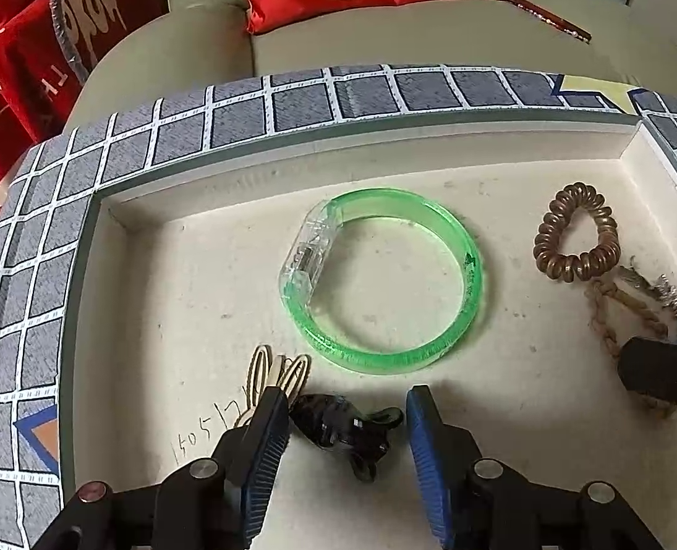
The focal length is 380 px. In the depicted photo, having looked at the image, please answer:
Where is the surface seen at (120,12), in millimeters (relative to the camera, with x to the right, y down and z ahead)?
(-543, -665, 665)

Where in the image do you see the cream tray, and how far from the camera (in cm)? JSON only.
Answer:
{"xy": [169, 322], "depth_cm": 14.9}

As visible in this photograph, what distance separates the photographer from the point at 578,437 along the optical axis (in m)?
0.11

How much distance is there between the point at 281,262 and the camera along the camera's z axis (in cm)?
15.8

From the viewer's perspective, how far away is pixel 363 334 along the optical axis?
0.459 ft

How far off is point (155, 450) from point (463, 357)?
0.12 metres

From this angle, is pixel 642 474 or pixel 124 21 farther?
pixel 124 21

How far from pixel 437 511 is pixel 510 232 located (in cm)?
12.5

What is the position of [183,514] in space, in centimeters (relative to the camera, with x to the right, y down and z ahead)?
(-3.1, 4.7, 6.0)

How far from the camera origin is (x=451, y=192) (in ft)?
0.55

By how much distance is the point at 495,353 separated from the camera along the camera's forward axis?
0.13 meters

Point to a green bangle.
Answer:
(459, 261)

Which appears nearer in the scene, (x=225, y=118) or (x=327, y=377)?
(x=327, y=377)

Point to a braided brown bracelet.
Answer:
(609, 316)

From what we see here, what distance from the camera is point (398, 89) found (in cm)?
21.6

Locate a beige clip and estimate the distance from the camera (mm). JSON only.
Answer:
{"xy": [276, 371], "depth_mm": 135}

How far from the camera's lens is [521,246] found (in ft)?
0.50

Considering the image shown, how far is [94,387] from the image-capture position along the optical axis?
0.402 ft

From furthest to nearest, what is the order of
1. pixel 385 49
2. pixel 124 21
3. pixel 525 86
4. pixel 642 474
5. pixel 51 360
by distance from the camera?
pixel 124 21
pixel 385 49
pixel 525 86
pixel 51 360
pixel 642 474

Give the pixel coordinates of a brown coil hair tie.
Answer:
(578,240)

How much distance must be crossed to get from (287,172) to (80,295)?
10.3cm

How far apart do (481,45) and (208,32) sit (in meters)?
0.37
